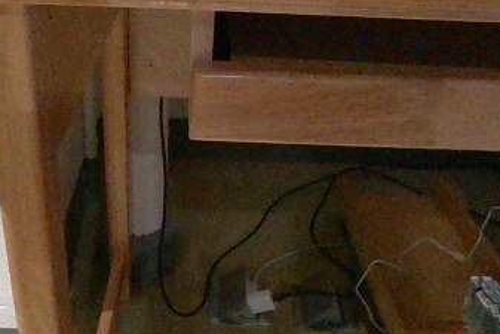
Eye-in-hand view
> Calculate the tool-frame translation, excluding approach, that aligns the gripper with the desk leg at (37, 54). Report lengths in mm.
Aligning the claw with the desk leg at (37, 54) in the end effector's frame takes 95 millimetres left and 52 millimetres down.
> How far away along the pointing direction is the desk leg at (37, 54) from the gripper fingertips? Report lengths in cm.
Projected onto the approach axis, the distance from the fingertips to the desk leg at (37, 54) comes to 27.7 centimetres.
